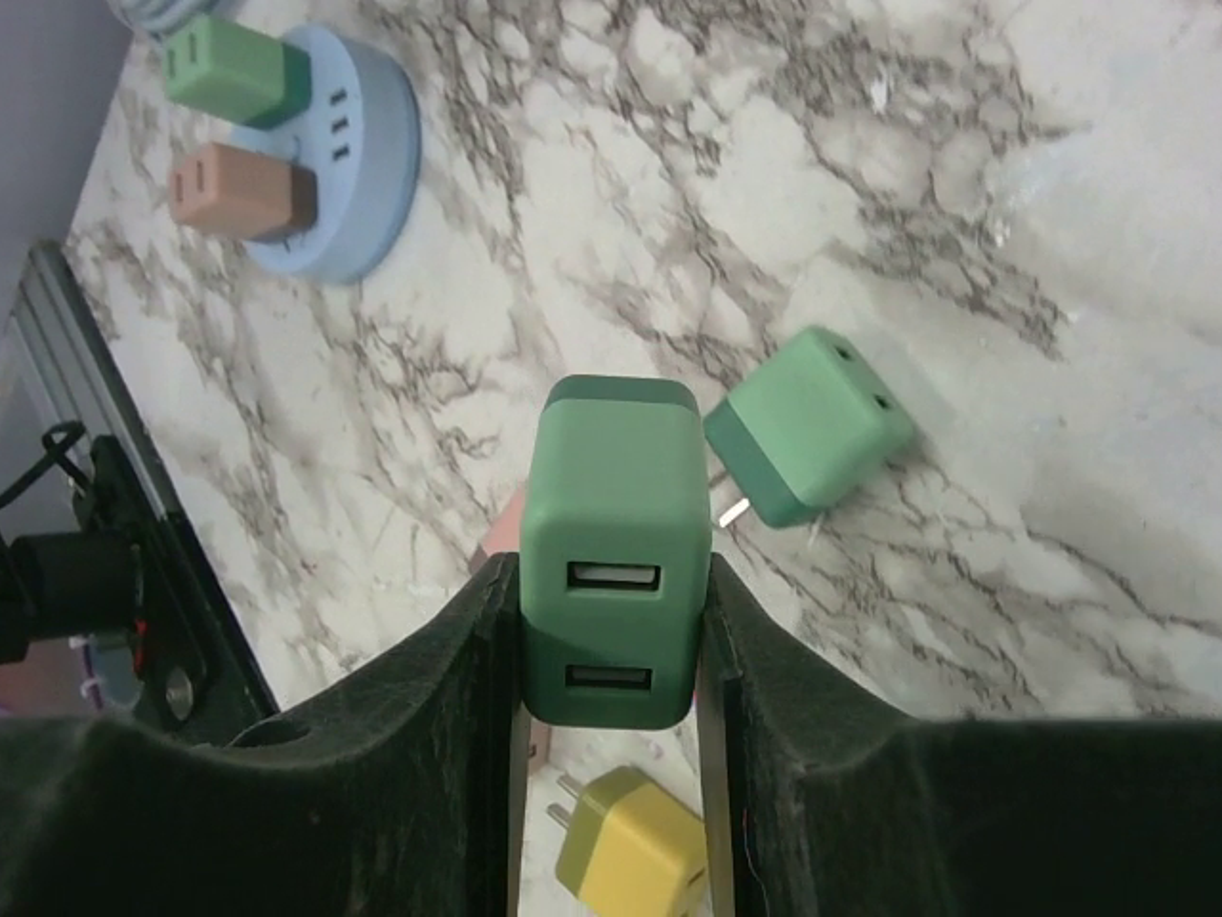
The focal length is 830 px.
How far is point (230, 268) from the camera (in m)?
0.455
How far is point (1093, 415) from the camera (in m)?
0.208
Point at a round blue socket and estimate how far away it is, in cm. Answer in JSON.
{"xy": [350, 138], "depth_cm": 34.1}
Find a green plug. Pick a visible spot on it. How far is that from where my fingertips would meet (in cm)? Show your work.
Where the fingertips would meet: at (615, 569), depth ≈ 14.9 cm
Green plug: at (613, 516), depth ≈ 11.2 cm
Forward = object depth - fingertip depth = 11.2 - 14.9 = -3.7 cm
Right of the fingertips ≈ 0.1 cm
Down from the fingertips ≈ -1.2 cm
Distance = √(forward² + right² + down²) = √((-3.7)² + 0.1² + (-1.2)²) = 3.9 cm
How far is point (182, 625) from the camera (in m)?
0.479
